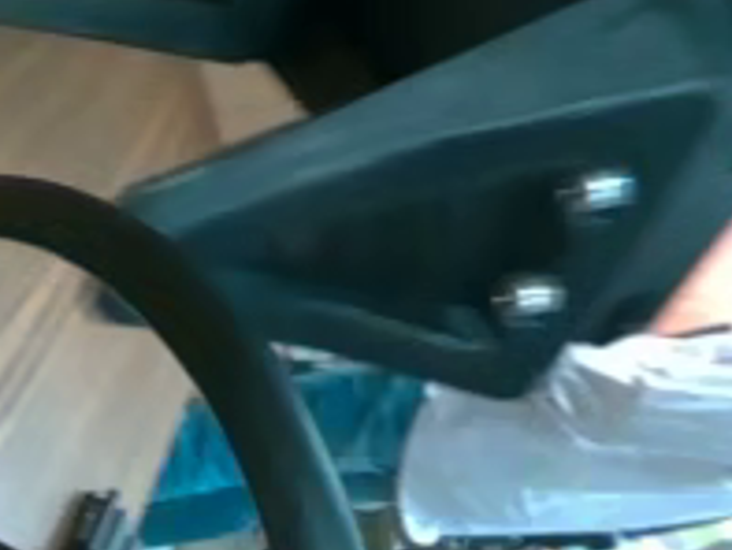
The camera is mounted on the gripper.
- Which is the more distant of pixel <715, 165> and pixel <235, 94>?
- pixel <235, 94>
- Say the depth of pixel <176, 187>. [mm]
- 131 mm
- How far into the scene is pixel <198, 109>, counting from the camera? [mm]
- 941 mm
